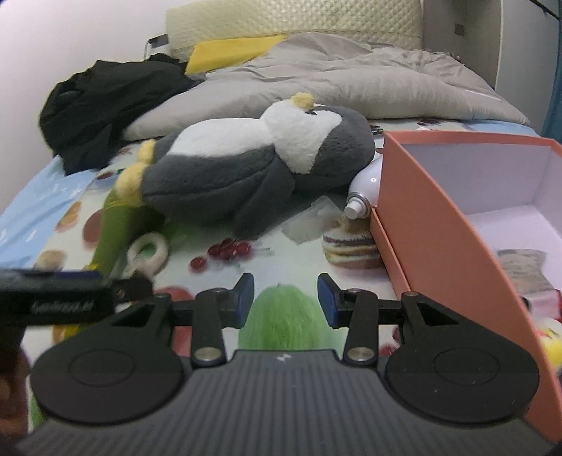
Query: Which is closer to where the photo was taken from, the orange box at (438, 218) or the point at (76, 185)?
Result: Closer: the orange box at (438, 218)
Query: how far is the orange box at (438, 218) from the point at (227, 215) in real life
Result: Estimated: 21.8 cm.
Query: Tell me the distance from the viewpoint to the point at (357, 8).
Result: It's 127.5 cm away.
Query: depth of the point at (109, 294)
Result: The camera is 12.1 cm from the point at (109, 294).
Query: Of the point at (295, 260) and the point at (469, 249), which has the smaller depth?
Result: Closer: the point at (469, 249)
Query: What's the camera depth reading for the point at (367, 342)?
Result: It's about 6.1 cm away.
